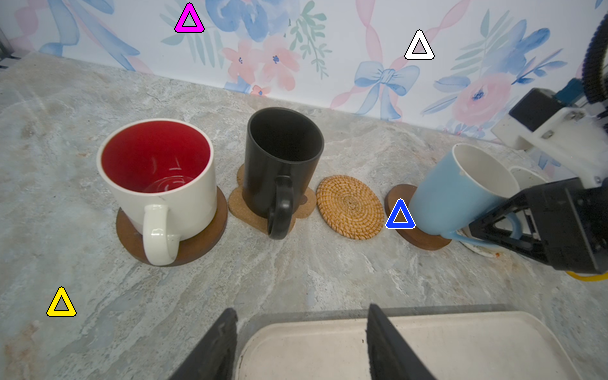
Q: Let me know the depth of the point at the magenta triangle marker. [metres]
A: approx. 0.362 meters
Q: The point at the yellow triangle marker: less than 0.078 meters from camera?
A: no
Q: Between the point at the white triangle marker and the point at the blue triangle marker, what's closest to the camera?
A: the point at the blue triangle marker
